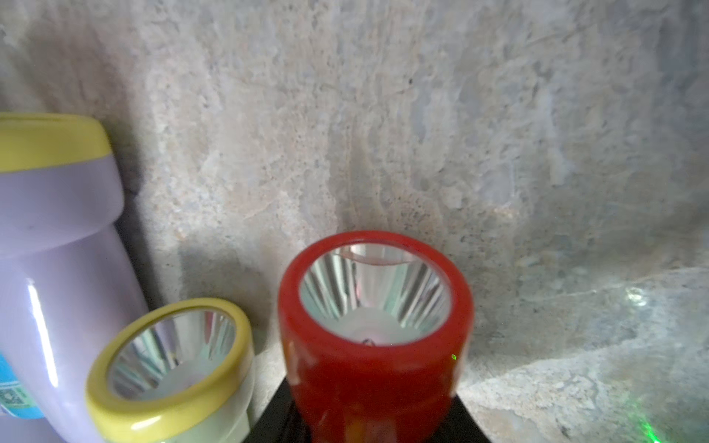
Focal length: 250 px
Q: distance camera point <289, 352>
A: ~61 millimeters.
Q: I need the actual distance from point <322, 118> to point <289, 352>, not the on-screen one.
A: ~62 millimeters.
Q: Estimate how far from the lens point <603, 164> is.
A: ~70 millimeters.
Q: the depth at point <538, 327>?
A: ~88 millimeters.
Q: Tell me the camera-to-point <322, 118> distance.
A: ~78 millimeters.
